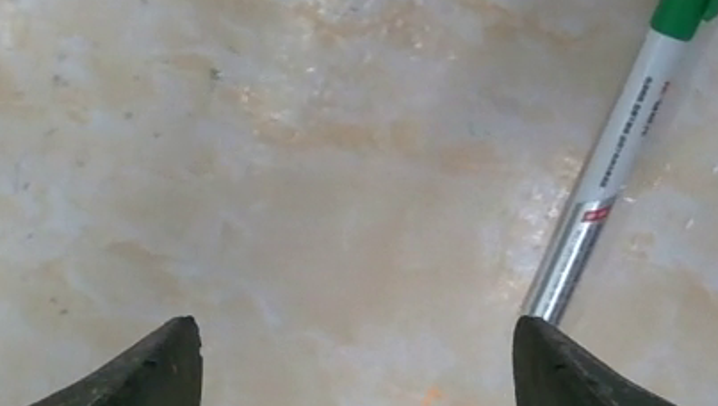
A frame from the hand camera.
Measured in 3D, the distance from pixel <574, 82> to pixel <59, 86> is 6.0 in.
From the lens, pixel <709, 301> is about 8.5 in away.
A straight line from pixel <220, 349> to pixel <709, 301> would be 6.2 in long.
